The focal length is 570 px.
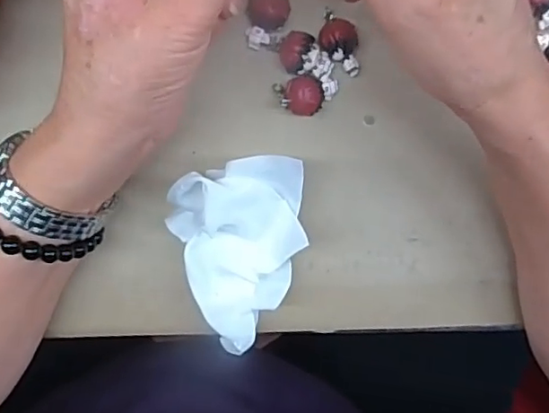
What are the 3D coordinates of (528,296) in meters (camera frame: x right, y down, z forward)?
(0.137, 0.049, 0.306)

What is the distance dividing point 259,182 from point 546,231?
134 millimetres

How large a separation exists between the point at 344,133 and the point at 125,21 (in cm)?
13.9

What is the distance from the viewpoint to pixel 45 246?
0.794 ft

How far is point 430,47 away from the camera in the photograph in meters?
0.214

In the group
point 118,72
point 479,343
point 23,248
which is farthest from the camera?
point 479,343

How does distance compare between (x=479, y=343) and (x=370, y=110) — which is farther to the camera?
(x=479, y=343)

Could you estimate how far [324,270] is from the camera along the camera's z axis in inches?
12.15

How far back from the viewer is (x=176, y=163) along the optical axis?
297mm

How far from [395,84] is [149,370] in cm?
26.7

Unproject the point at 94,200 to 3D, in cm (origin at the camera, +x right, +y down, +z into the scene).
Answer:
(-7.8, -0.3, 24.5)

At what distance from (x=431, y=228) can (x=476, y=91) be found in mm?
107

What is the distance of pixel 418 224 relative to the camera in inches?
12.24

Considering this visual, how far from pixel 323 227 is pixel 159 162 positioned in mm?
94

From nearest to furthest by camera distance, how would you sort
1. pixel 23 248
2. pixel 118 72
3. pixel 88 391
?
pixel 118 72, pixel 23 248, pixel 88 391

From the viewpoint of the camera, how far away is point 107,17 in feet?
0.670

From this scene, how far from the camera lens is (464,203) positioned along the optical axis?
31.1cm

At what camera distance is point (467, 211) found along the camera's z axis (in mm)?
312

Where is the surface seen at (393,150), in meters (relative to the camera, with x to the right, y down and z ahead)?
(0.064, -0.030, 0.307)

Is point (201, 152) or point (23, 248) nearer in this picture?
point (23, 248)

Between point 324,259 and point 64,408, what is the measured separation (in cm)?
21.3

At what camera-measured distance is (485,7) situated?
0.674 ft

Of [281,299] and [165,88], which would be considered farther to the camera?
[281,299]
